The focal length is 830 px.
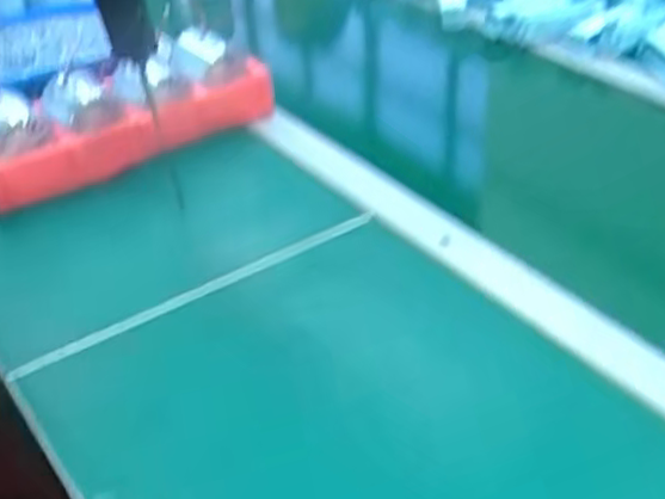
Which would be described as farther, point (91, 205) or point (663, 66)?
point (663, 66)

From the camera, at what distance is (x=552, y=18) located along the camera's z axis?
3.202ft

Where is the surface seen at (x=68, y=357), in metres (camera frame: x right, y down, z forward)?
(-0.174, 0.071, 0.546)

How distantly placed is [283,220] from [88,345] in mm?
192

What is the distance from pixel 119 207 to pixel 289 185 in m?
0.14

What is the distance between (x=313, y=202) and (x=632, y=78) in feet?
1.41

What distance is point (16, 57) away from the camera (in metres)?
0.92

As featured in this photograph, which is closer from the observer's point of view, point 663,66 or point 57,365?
point 57,365

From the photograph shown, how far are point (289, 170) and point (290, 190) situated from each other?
0.76 inches

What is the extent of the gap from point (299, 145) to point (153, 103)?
14.2cm

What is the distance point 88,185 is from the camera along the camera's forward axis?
2.394ft

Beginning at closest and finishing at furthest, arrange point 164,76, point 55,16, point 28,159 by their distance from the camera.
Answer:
point 28,159, point 164,76, point 55,16

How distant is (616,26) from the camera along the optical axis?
91.3cm

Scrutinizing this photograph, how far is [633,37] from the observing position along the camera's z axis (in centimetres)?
91.0

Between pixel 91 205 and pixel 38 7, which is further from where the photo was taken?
pixel 38 7

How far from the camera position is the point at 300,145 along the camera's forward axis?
2.610 feet

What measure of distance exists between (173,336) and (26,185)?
0.24 meters

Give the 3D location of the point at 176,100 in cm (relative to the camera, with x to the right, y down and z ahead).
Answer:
(-14.1, -13.4, 74.7)

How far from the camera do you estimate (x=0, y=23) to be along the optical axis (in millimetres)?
1005

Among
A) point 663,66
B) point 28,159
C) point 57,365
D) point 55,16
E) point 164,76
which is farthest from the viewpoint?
point 55,16

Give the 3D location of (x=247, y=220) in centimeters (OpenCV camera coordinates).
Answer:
(-6.9, -2.4, 68.0)

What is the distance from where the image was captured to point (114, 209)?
694 mm

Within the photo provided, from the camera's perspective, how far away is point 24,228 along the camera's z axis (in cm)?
67.9
